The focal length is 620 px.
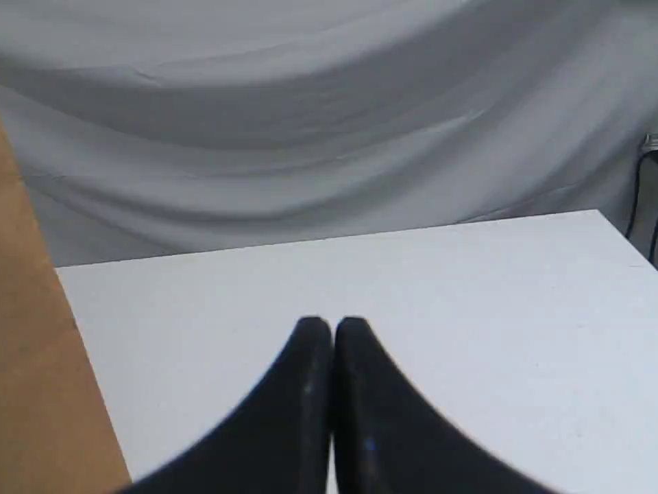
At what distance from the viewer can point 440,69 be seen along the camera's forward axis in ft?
3.761

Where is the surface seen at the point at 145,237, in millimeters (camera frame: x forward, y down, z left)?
(1396, -21, 408)

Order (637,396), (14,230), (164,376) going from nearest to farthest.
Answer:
(14,230) < (637,396) < (164,376)

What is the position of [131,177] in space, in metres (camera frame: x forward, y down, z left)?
(1.318, -0.147, 0.416)

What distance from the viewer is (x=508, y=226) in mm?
689

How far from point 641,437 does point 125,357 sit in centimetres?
40.6

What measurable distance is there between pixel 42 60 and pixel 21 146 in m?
0.205

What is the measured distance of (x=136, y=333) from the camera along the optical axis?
23.07 inches

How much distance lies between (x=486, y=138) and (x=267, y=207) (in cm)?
48.3

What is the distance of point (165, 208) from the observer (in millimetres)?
1356

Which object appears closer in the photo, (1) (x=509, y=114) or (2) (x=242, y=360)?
(2) (x=242, y=360)

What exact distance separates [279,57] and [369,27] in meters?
0.175

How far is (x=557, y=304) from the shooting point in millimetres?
553

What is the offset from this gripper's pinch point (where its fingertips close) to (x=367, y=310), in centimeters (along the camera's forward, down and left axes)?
(45.3, 3.5, -3.4)

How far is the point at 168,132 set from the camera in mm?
1251

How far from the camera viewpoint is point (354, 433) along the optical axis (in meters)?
0.079

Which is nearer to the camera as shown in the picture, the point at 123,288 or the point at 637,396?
the point at 637,396

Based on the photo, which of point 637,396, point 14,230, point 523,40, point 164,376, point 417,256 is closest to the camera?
point 14,230

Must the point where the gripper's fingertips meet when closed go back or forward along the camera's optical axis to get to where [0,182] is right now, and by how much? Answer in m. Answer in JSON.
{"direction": "forward", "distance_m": 0.142}

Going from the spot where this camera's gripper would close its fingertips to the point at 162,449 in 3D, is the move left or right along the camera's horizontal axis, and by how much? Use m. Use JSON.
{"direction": "left", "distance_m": 0.118}

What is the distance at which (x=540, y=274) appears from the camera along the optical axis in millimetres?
600

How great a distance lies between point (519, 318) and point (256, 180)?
863mm

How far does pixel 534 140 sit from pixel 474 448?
4.124ft

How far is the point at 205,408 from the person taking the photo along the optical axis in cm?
48.3

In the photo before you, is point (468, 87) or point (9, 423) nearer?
point (9, 423)

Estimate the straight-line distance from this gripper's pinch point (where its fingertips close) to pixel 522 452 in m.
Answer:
0.340

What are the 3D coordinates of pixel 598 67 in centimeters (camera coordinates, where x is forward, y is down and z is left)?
(117.0, -34.0, -51.1)
